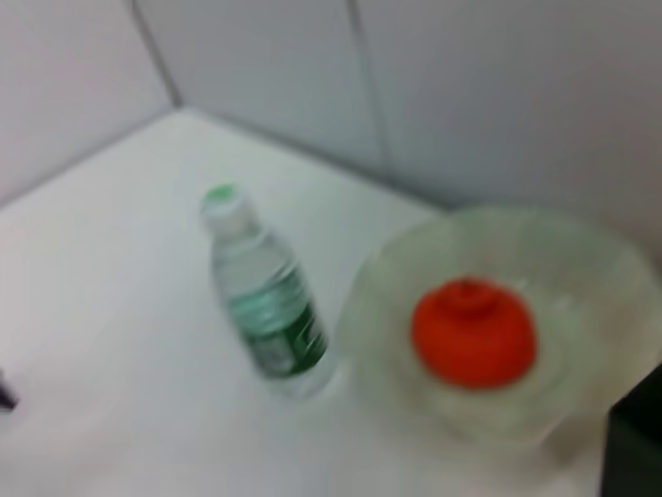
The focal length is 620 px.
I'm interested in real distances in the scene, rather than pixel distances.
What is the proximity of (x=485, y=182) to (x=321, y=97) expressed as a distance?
203 mm

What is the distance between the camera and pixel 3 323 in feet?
2.02

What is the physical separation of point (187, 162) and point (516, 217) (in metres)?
0.44

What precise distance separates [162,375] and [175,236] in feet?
0.61

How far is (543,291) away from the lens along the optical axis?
1.601ft

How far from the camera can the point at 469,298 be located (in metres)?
0.42

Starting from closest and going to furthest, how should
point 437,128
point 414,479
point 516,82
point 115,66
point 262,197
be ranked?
point 414,479, point 516,82, point 437,128, point 262,197, point 115,66

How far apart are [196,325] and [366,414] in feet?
0.62

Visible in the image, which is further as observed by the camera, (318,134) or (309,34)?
(318,134)

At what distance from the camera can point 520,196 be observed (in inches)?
21.68

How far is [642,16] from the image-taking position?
0.38 m

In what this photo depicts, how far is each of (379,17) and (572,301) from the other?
0.28 metres

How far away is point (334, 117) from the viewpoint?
2.190 ft

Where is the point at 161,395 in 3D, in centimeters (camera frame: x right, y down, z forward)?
(-14.1, 11.6, 50.5)

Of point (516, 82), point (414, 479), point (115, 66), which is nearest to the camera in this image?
point (414, 479)

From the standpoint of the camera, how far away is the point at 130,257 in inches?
25.73

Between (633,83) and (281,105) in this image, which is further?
(281,105)

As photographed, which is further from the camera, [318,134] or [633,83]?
[318,134]

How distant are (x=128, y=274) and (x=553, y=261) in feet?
1.33

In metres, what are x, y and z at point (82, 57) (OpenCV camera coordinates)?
(-0.323, -0.243, 0.798)

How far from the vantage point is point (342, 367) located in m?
0.49

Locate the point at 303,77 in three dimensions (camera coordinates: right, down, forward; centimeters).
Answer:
(-3.6, -18.1, 65.9)

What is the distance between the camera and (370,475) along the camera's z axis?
1.363ft
